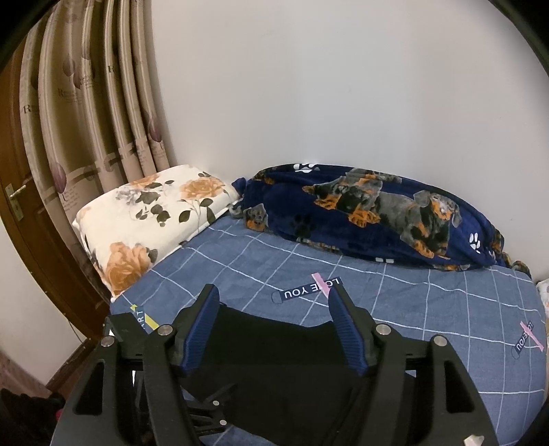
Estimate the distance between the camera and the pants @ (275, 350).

13 inches, roughly.

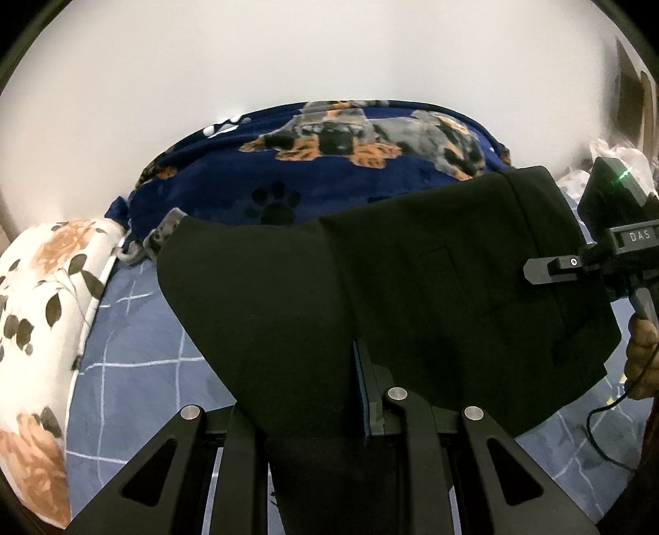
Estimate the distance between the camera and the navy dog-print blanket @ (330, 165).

13 inches, roughly.

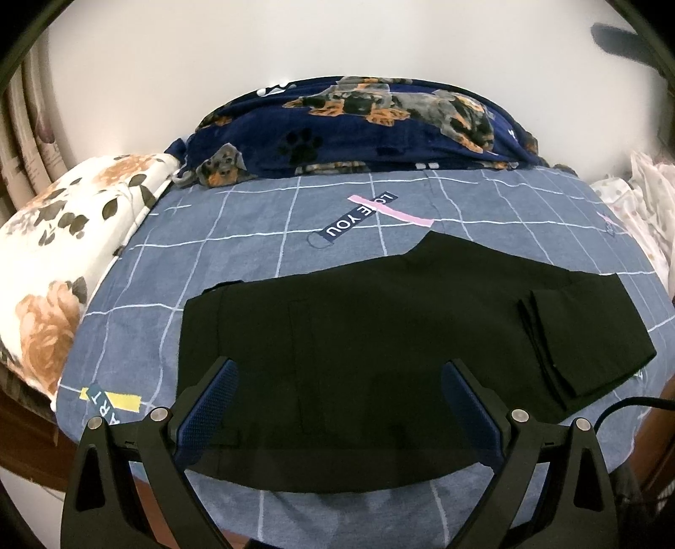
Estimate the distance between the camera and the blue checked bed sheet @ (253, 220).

14 inches, roughly.

